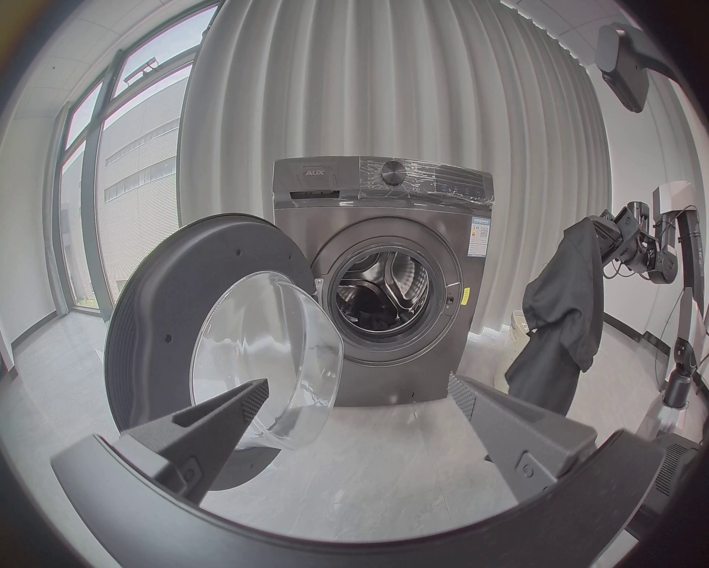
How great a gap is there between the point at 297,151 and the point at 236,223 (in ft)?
2.340

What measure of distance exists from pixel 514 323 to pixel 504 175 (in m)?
0.774

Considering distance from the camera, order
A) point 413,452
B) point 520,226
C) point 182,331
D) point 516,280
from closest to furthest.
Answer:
point 182,331 → point 413,452 → point 520,226 → point 516,280

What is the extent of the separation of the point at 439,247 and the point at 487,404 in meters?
0.472

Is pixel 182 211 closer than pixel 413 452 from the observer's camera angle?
No

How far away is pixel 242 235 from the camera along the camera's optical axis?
0.726 ft

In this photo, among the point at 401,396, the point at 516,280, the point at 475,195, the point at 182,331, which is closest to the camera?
the point at 182,331

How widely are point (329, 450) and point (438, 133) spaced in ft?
4.380

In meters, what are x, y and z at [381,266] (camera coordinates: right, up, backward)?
(0.110, 0.071, -0.781)

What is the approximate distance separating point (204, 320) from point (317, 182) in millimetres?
369

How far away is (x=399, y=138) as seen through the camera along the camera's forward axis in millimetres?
740

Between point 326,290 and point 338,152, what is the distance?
2.140 feet

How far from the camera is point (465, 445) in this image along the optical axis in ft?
1.577

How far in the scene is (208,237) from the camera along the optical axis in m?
0.171

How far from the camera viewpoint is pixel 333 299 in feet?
1.705

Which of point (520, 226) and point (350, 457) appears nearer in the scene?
point (350, 457)

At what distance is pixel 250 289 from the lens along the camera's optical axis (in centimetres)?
24.4

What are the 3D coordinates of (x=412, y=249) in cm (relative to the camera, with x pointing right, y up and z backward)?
(15.0, 8.8, -48.0)

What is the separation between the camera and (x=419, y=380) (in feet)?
2.043

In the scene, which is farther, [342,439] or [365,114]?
[365,114]

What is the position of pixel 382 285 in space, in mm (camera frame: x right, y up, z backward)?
(119, -5, -814)

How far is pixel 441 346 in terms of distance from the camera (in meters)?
0.577

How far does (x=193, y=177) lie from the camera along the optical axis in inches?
26.81
